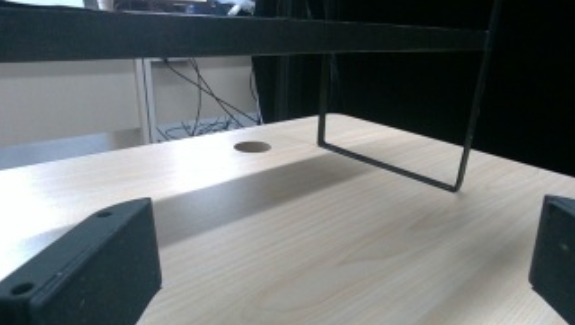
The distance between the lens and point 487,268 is eleven inches.
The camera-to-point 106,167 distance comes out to seventeen inches.
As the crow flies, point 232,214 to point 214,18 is eight inches.
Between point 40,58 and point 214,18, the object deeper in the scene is point 214,18.
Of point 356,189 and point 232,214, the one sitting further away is point 356,189.
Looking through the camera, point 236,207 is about fourteen inches away.
